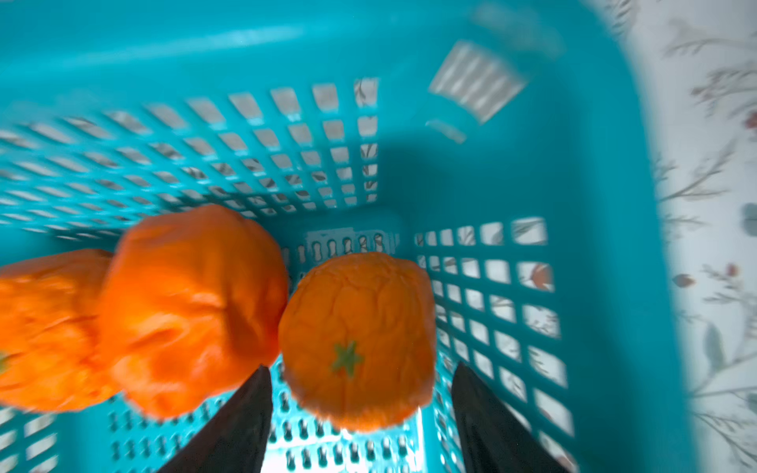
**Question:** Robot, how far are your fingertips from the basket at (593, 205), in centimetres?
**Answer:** 8.3 centimetres away.

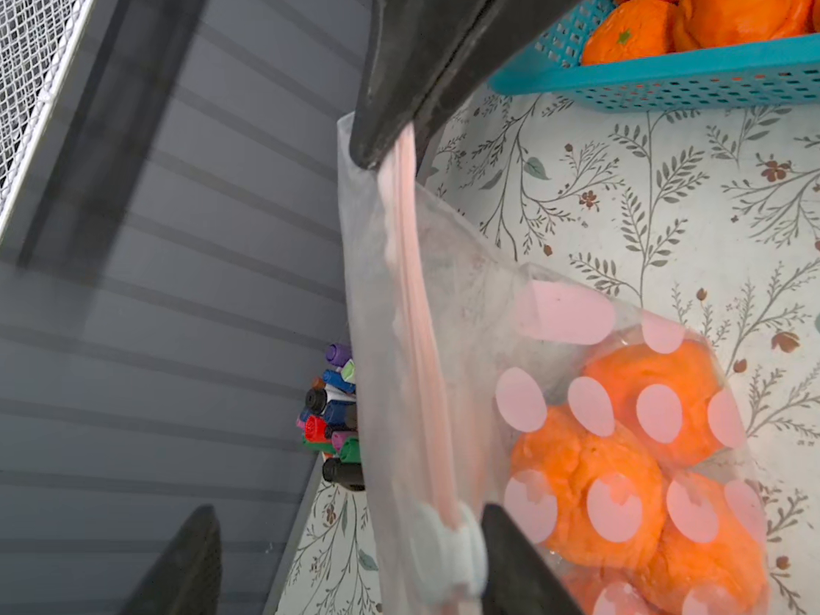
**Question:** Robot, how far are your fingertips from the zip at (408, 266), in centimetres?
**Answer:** 5.1 centimetres away.

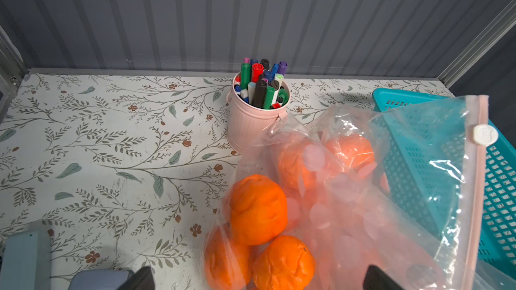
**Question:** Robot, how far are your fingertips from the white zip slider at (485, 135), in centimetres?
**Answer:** 19.9 centimetres away.

